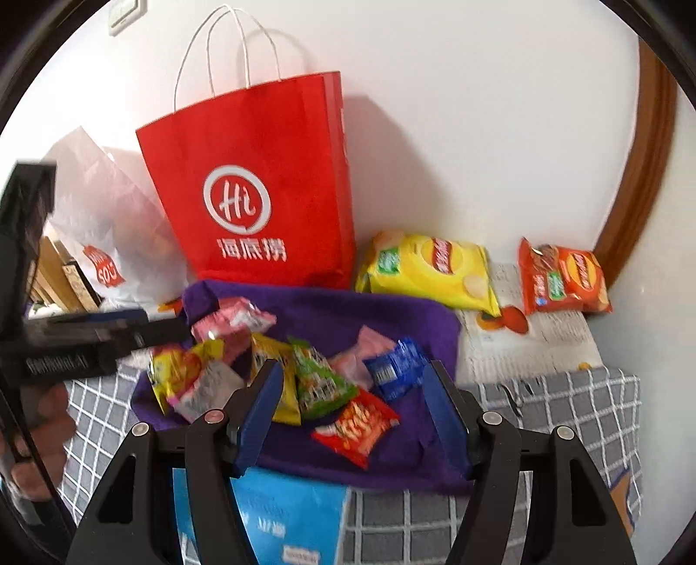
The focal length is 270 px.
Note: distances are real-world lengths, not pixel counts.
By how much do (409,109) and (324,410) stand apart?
1.131 ft

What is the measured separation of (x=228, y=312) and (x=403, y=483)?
25.2 centimetres

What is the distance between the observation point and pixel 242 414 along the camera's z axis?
0.07 m

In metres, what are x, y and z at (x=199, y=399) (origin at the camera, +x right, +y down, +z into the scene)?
(-0.141, 0.094, 0.204)

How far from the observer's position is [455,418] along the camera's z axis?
2.72 inches

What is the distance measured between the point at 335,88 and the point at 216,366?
0.948 ft

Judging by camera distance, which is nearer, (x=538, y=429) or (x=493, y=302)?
(x=538, y=429)

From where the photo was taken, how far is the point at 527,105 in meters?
0.22

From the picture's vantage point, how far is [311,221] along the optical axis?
26.0cm

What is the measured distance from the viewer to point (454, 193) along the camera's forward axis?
336 millimetres

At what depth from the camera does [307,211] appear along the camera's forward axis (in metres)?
0.25

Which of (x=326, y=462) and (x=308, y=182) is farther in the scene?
(x=308, y=182)

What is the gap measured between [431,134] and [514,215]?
17.9cm

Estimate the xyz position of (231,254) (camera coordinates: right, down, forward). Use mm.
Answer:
(-153, -52, 310)

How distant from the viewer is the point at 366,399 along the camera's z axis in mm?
241

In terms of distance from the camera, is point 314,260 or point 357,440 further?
point 314,260

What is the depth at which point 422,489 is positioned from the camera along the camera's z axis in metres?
0.17

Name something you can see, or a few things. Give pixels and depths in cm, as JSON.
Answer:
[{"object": "red paper bag", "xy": [261, 183], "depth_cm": 23.3}, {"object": "orange crisp bag", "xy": [563, 278], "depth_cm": 31.0}, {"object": "red snack packet", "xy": [357, 426], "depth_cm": 21.4}, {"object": "yellow crisp bag", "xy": [431, 270], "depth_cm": 32.8}]
